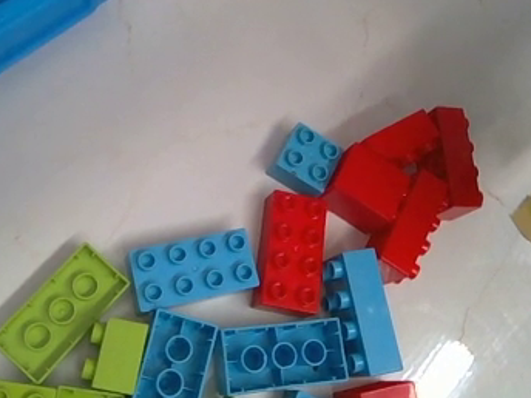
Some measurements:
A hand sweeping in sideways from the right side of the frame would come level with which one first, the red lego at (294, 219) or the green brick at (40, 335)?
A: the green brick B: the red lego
B
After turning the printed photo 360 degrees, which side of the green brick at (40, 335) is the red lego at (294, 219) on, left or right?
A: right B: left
A
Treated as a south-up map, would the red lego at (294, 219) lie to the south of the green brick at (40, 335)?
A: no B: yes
B
